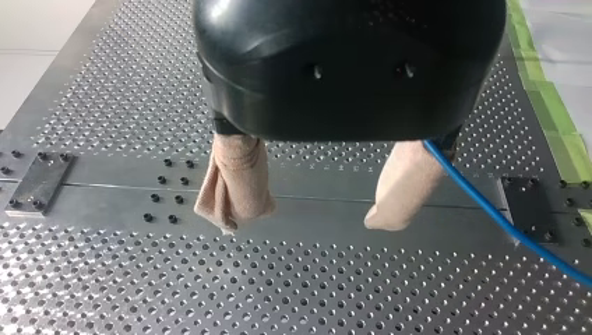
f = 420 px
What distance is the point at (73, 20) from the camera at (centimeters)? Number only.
89.8
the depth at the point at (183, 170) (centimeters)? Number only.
57.0
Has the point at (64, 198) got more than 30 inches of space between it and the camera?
No
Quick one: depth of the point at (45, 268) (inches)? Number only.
18.9
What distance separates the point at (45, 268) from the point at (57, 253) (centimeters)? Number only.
2.1
